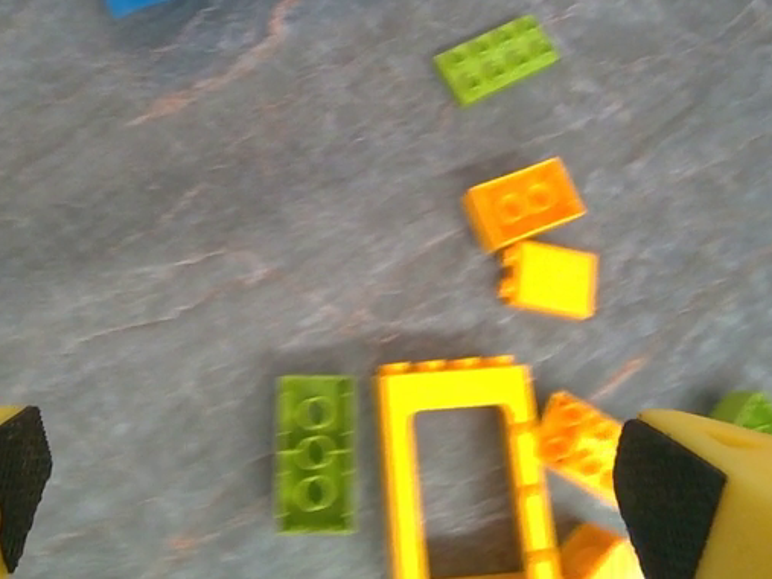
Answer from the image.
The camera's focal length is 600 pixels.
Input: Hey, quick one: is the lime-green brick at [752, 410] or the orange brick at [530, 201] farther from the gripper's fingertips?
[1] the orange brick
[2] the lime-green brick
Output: [2] the lime-green brick
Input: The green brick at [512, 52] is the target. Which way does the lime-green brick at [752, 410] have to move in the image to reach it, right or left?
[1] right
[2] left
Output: [2] left
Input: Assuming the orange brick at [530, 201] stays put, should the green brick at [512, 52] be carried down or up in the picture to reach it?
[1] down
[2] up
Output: [1] down
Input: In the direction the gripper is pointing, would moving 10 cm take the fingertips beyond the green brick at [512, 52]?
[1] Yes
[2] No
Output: [2] No
